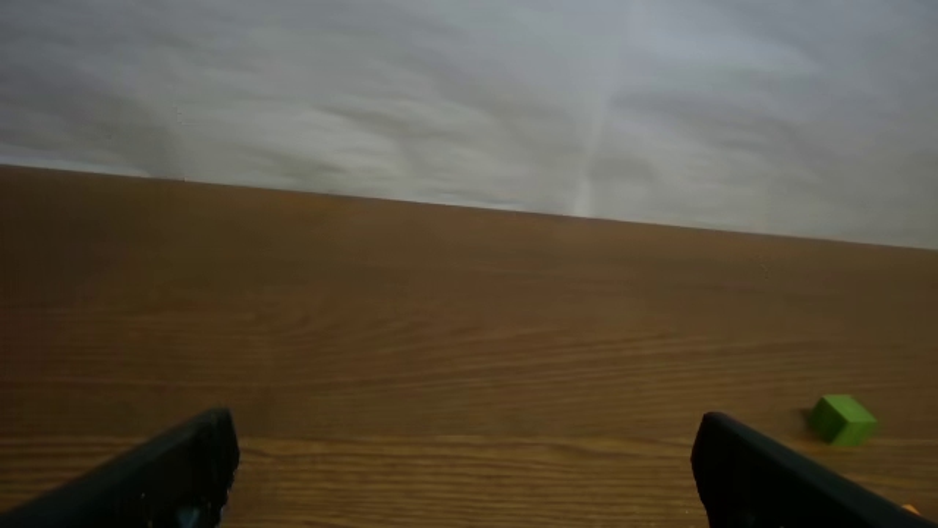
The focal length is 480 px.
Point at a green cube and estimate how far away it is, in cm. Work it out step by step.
Pixel: (843, 418)
Edge pixels: (821, 440), (858, 404)
Span in the image = sqrt((858 - 821)^2 + (440 - 404)^2) = 52 px
True span: about 3.9 cm
Distance from the camera = focal length * true span / span in the image = 480 * 3.9 / 52 = 36.0 cm
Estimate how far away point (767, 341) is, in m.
0.468
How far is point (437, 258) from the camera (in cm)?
52.2
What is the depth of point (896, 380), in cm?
43.9
